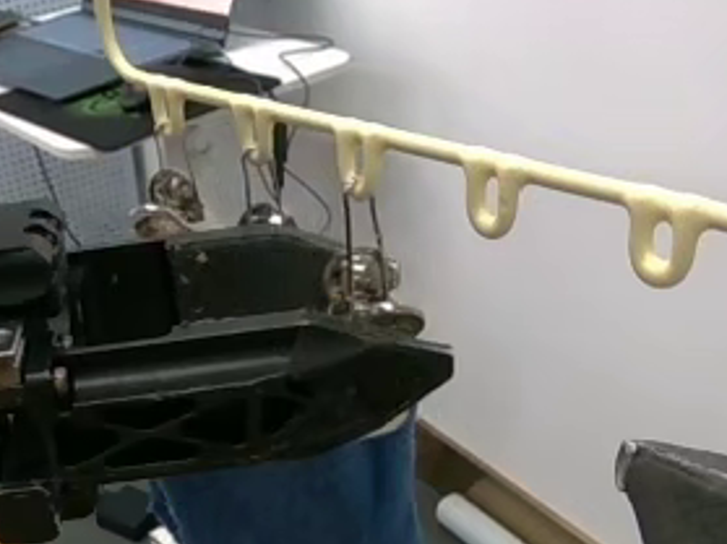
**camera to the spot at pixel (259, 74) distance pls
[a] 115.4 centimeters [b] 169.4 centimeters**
a

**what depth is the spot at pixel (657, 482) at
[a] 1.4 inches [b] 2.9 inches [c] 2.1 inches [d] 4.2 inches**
d

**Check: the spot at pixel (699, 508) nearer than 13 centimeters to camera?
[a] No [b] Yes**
b

